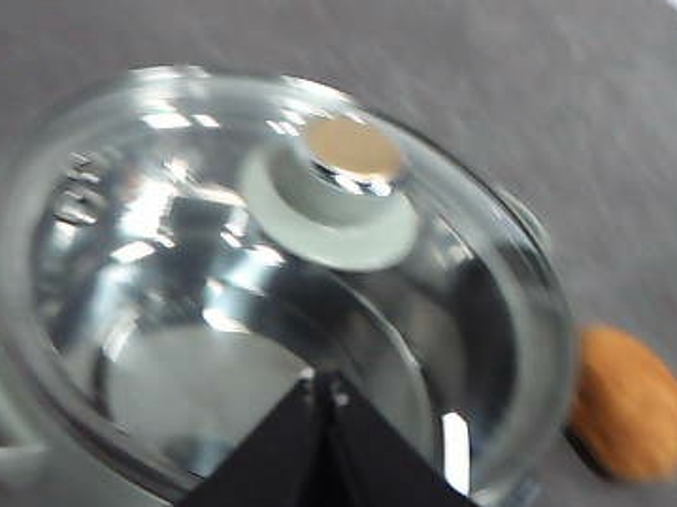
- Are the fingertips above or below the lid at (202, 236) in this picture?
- Below
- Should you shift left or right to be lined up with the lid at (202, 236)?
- Left
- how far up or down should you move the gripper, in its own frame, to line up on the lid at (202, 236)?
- Down: 80 millimeters
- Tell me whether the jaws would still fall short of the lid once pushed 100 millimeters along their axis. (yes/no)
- Yes
